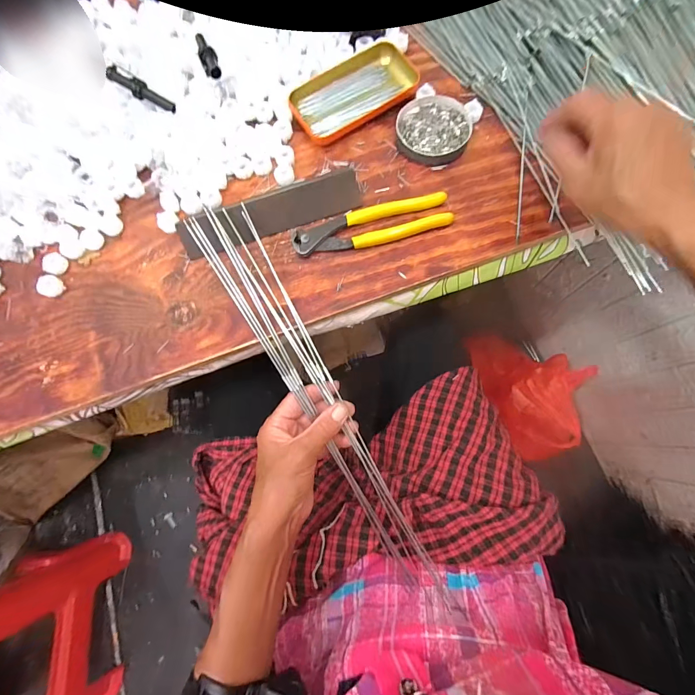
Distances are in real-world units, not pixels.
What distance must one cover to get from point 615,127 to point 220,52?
1.421ft

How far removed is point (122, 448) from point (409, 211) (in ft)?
3.688

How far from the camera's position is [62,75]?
411mm

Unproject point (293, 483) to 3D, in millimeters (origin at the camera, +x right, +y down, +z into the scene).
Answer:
(-48, 119, 302)

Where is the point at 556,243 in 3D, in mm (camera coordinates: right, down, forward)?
(231, -115, 378)

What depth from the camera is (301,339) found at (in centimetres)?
34.6

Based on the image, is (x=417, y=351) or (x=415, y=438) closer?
(x=415, y=438)

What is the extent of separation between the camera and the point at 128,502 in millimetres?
1032

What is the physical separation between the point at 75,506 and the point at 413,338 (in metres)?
1.151

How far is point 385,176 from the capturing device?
384 mm

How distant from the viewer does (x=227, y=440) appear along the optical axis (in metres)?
0.458

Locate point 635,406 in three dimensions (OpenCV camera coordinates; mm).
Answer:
(660, 137, 786)

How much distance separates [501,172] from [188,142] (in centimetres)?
35.4

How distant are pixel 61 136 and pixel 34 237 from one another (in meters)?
0.116

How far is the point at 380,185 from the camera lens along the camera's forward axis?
1.254ft

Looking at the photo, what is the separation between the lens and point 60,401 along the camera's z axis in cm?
34.4

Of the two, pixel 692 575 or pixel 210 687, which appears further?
pixel 692 575

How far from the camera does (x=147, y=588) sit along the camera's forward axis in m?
0.949

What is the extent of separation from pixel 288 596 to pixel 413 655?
0.148 m

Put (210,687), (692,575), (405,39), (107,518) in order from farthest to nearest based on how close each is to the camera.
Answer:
1. (107,518)
2. (692,575)
3. (405,39)
4. (210,687)

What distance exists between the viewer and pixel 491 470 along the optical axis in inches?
16.52

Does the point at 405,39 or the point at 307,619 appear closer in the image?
the point at 307,619

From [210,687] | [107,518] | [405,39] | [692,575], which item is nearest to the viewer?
[210,687]
